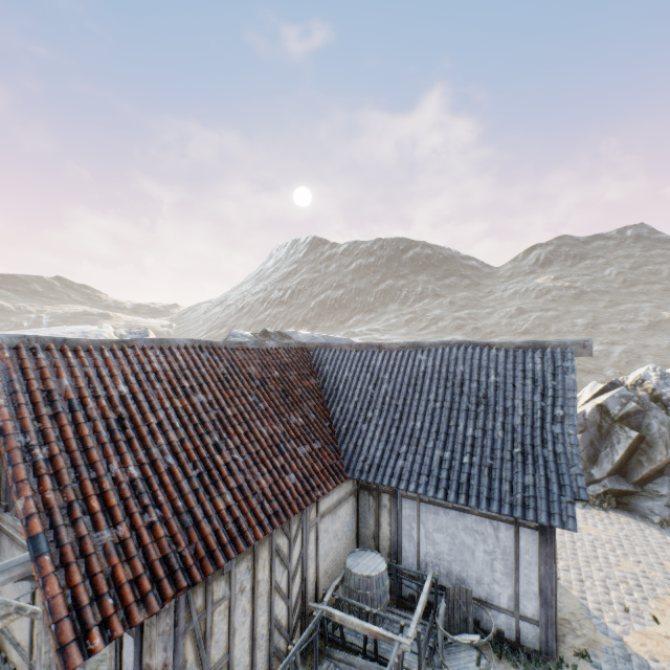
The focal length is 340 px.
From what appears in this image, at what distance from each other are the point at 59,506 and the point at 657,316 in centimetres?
8126

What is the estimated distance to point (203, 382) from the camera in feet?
22.8

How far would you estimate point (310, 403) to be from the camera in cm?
897

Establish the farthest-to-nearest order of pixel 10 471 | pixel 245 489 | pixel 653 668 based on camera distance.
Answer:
1. pixel 653 668
2. pixel 245 489
3. pixel 10 471

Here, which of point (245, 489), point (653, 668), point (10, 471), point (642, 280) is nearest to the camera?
point (10, 471)

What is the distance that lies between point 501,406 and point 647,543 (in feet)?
26.8

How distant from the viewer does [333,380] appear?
387 inches

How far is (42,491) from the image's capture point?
3.89 m

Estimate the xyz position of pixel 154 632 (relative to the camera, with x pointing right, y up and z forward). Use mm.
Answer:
(-2107, -3475, 3908)

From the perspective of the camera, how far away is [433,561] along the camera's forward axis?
7488 mm

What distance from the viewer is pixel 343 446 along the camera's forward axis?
8.23 m

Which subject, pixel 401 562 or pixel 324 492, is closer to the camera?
pixel 324 492

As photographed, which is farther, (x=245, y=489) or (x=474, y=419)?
(x=474, y=419)

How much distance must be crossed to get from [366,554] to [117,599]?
548 centimetres

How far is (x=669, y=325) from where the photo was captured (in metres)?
55.8

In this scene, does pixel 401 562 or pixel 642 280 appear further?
pixel 642 280

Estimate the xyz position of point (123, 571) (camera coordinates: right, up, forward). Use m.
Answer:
(-2.40, -2.68, 3.80)

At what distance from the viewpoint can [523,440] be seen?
672cm

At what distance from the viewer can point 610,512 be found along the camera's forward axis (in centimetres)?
1218

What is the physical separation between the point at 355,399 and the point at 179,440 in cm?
468

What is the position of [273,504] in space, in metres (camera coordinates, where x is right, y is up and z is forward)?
(-1.05, -2.91, 5.76)

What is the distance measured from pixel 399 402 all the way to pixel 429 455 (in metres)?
1.60

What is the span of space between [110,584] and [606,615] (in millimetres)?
9984
